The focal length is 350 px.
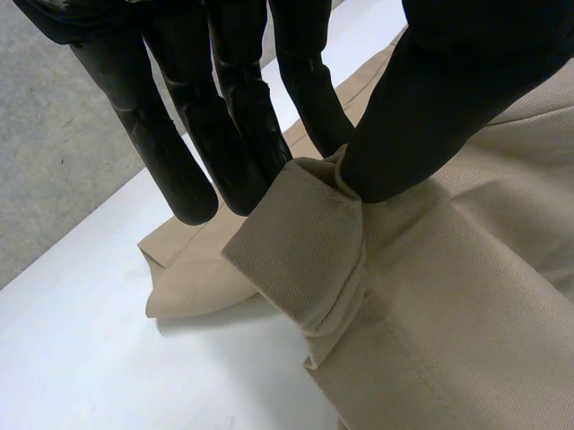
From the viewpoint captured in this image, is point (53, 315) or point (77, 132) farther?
point (77, 132)

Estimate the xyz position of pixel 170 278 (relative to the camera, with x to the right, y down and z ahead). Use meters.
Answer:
(-0.120, 0.062, 0.362)

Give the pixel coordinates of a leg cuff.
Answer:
[301,255]

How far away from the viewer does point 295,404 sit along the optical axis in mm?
220

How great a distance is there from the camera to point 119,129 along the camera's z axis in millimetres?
664

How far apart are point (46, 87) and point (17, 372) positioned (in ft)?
1.463

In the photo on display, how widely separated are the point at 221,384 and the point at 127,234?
0.335 meters

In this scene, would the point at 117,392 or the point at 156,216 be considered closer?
the point at 117,392

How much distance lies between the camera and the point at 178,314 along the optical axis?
32.2 cm

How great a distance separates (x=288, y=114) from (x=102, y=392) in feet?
1.393

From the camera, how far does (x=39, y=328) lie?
0.440 metres

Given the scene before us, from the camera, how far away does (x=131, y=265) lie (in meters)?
0.438

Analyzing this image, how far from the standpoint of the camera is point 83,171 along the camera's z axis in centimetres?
64.5

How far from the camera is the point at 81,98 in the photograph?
0.614 metres

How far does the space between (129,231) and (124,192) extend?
0.585 feet

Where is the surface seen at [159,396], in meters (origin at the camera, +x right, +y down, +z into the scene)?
(-0.100, 0.139, 0.271)

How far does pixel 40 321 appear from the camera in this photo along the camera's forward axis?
453 mm

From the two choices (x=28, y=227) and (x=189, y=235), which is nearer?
(x=189, y=235)
